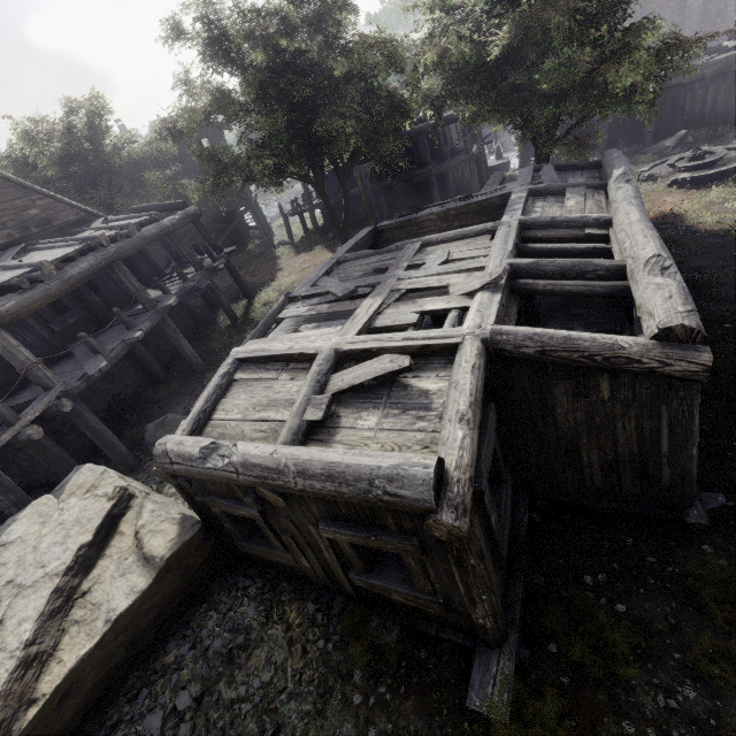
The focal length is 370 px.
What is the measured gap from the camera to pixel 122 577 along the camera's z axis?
5.39m

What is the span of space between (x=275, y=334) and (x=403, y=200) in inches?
889

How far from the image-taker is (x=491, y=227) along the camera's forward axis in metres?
8.07

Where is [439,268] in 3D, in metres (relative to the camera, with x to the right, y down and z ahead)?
(1.39, -1.93, 7.13)

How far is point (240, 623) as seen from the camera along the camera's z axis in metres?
5.95

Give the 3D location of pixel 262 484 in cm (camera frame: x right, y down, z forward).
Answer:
(-128, 142, 447)

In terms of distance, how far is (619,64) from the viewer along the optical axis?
9.39 m

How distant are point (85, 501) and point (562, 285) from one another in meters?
8.83

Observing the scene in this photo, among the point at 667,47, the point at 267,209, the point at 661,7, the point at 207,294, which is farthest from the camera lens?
the point at 267,209

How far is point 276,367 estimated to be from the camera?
6.40 metres

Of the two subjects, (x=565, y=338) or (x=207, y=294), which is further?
(x=207, y=294)

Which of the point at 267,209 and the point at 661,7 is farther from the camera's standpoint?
the point at 267,209

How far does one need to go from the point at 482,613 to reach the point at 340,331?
4.35m

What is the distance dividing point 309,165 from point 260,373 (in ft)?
54.1

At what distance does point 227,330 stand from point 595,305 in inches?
562

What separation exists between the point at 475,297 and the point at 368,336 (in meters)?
1.77

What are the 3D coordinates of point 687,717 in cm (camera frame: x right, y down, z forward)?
(335, 367, 387)

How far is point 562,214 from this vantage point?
26.7ft

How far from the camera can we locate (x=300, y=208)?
88.8 ft

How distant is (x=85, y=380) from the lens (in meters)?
9.55

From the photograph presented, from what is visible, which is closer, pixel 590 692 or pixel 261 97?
pixel 590 692

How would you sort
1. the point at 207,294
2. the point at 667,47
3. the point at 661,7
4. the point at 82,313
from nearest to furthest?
the point at 667,47, the point at 82,313, the point at 207,294, the point at 661,7

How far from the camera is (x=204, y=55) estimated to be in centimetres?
1625
